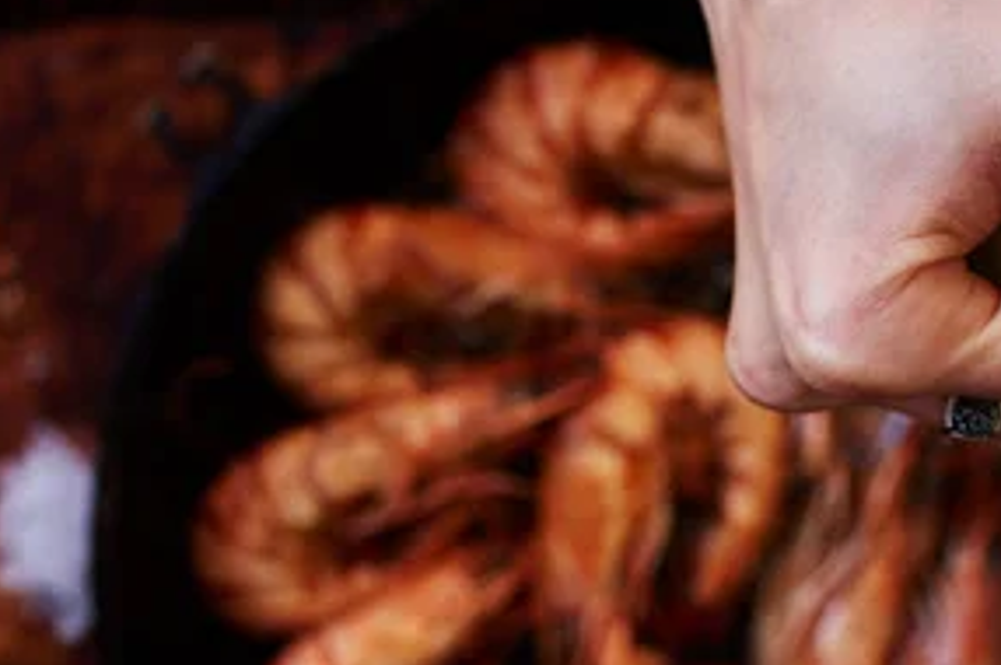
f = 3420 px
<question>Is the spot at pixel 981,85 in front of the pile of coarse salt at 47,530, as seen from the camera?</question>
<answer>Yes</answer>
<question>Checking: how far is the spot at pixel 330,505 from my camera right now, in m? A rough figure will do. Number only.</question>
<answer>0.80</answer>
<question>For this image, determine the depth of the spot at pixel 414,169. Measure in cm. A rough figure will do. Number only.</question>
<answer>82</answer>
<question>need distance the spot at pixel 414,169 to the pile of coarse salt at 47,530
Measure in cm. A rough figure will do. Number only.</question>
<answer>12</answer>
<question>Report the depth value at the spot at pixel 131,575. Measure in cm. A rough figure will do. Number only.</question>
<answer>79</answer>
